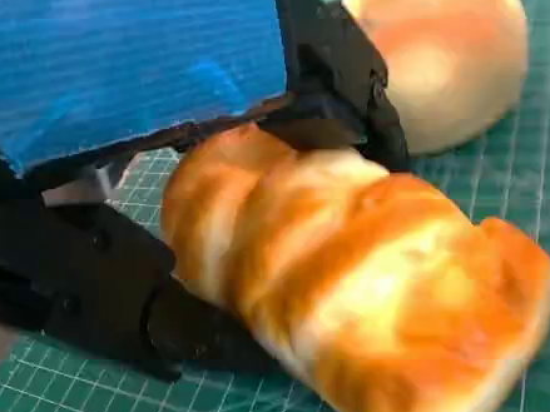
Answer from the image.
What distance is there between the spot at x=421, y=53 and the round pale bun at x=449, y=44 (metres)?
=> It comes to 0.009 m.
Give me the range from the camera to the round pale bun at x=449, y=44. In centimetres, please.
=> That's 15.4 cm.
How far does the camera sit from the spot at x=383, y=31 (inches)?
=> 6.2 in, roughly.
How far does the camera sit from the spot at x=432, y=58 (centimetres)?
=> It's roughly 15.3 cm from the lens.
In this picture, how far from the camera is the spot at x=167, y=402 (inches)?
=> Approximately 5.9 in.
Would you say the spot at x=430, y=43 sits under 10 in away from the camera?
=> Yes
